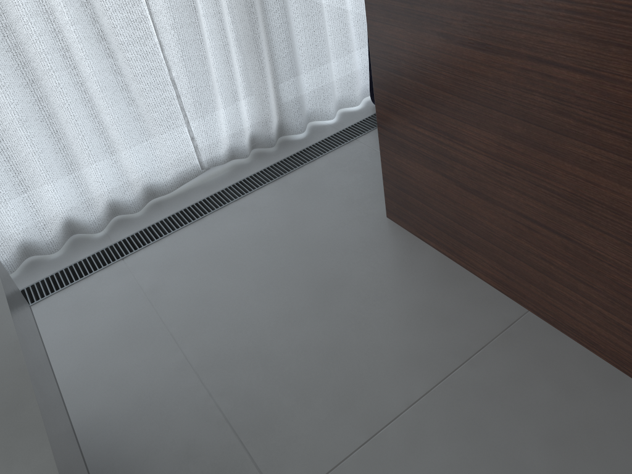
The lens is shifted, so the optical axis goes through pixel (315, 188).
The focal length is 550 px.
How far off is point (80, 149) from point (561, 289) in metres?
1.60

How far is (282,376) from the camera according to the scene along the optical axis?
142 centimetres

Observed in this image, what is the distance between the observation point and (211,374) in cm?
146

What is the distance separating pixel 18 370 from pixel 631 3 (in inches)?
46.4

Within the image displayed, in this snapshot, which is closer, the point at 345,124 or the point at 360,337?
the point at 360,337

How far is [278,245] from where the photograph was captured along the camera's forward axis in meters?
1.85

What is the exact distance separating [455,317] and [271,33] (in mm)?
1320

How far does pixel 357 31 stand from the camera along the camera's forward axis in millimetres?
2431

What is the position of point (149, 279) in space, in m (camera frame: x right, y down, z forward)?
(-0.55, 0.30, 1.81)

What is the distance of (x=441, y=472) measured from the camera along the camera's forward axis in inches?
45.7

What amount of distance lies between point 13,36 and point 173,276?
0.88m

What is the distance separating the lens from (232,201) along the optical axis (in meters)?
2.10

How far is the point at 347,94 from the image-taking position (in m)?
2.52

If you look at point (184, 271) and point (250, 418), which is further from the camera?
point (184, 271)

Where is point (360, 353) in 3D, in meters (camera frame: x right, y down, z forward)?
(0.12, 0.44, 1.44)

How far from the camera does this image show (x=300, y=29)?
2268 mm

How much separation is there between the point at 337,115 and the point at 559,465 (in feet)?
5.68

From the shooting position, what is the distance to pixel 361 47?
8.13 ft

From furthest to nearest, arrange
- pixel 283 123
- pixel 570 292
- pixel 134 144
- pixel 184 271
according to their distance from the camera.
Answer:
pixel 283 123 → pixel 134 144 → pixel 184 271 → pixel 570 292

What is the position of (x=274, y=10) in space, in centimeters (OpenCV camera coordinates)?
(-16, -69, 213)

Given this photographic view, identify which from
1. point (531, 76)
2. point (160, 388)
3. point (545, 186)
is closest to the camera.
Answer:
point (531, 76)

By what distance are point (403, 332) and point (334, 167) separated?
869 millimetres

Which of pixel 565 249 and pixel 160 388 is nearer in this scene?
pixel 565 249
